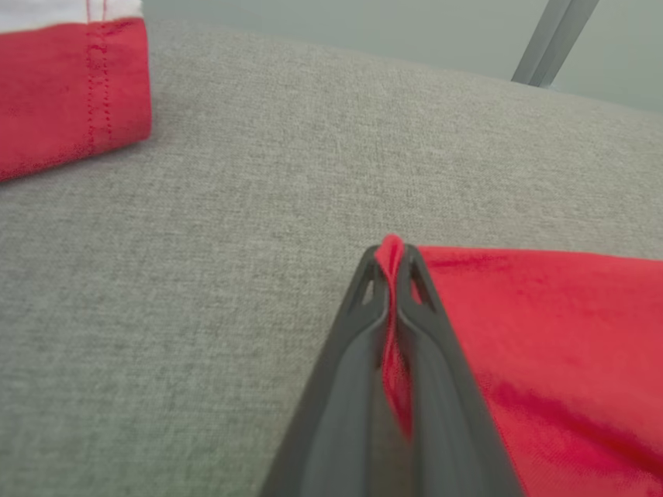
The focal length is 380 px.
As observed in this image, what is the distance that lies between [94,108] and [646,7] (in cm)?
63.8

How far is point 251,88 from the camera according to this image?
178mm

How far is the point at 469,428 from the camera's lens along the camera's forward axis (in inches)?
2.35

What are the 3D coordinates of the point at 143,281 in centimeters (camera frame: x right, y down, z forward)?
(-5.1, 0.9, 10.9)

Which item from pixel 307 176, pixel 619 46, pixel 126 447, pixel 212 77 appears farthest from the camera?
pixel 619 46

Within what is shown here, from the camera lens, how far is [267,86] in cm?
18.0

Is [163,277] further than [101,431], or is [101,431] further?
[163,277]

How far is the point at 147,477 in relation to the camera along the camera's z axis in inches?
3.25

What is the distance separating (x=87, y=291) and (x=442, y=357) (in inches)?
3.61

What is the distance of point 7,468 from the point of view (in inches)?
3.20

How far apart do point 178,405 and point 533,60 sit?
0.58 metres

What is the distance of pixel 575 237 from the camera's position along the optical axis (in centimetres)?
14.0

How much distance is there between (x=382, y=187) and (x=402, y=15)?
0.42m

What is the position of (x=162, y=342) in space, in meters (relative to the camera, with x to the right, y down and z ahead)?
(-0.041, 0.023, 0.099)

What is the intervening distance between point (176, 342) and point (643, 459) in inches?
4.79

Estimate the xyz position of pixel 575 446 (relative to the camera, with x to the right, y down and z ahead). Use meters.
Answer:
(0.062, 0.051, 0.090)

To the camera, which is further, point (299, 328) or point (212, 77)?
point (212, 77)

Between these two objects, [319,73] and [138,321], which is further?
[319,73]

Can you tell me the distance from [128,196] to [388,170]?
3.59 inches

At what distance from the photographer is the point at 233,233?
0.400 feet

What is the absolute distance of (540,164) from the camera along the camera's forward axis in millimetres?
168

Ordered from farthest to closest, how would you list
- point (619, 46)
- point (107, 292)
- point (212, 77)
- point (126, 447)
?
point (619, 46) > point (212, 77) > point (107, 292) > point (126, 447)

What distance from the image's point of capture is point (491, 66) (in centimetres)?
49.6
